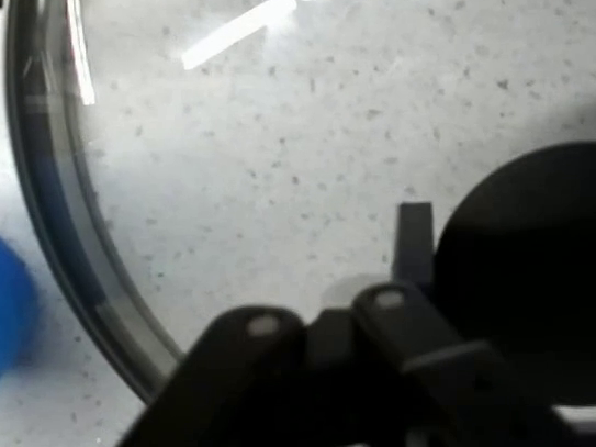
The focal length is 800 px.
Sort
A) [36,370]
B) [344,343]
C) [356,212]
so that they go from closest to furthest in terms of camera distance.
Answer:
1. [344,343]
2. [356,212]
3. [36,370]

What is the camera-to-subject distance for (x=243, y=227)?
0.234 m

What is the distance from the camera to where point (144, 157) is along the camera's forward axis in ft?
0.753

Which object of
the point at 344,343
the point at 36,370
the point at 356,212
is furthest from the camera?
the point at 36,370

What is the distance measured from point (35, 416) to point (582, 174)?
20.9 centimetres

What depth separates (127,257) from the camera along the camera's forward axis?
0.810 ft

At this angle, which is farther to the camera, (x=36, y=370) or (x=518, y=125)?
(x=36, y=370)

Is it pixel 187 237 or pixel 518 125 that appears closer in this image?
pixel 518 125

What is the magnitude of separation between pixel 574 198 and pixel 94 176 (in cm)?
14.2

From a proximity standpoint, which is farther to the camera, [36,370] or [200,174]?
[36,370]

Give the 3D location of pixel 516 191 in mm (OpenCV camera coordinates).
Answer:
(40, -6, 144)

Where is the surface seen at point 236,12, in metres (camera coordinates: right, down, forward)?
(-0.015, -0.053, 0.204)

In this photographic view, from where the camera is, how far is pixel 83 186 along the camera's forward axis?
23.5 centimetres

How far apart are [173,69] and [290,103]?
0.103 ft

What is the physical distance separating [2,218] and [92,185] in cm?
3.1

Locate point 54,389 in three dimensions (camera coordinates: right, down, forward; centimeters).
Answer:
(-7.6, 5.2, 27.7)

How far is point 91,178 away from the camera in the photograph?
0.236 meters

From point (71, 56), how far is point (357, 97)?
0.075 m

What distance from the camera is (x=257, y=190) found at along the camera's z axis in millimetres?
227

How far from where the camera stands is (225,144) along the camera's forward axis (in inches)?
8.77

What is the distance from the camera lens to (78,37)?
21.6cm

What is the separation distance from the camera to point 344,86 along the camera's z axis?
0.208 metres

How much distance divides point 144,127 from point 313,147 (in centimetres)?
4.6
